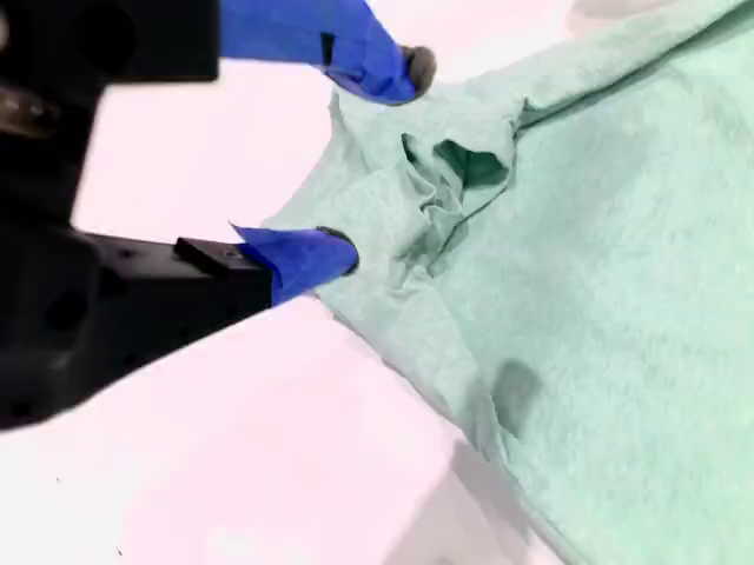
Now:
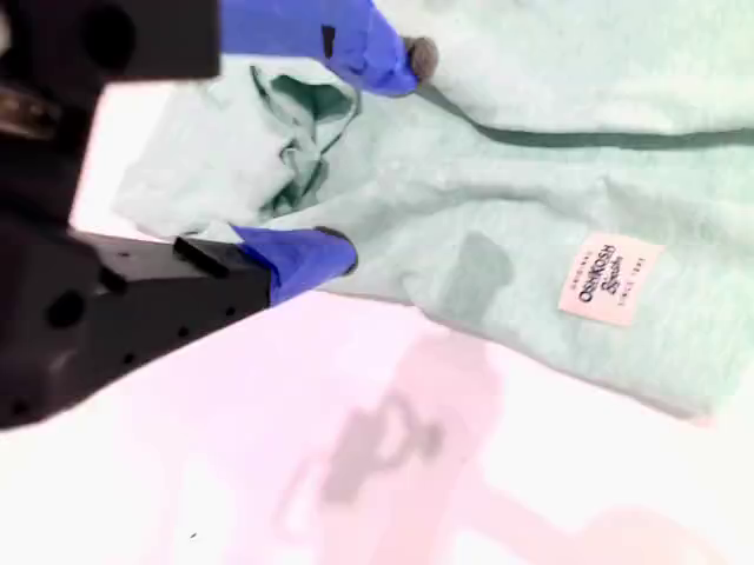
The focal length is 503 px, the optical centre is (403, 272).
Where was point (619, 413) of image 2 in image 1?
out of view
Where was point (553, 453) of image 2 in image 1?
out of view
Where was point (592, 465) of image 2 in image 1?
out of view
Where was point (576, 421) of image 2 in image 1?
out of view
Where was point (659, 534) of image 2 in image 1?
out of view
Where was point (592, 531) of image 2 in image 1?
out of view
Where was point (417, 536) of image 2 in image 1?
out of view
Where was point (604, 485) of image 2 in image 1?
out of view
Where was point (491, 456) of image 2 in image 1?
out of view
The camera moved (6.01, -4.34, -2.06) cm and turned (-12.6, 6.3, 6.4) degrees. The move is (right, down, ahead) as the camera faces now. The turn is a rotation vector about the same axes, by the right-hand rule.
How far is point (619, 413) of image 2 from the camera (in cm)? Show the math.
Match in image 1: out of view, so can't triangulate
Depth by eye ≈ 14.1 cm
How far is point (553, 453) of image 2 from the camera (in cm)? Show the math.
Match in image 1: out of view, so can't triangulate
Depth by eye ≈ 15.0 cm
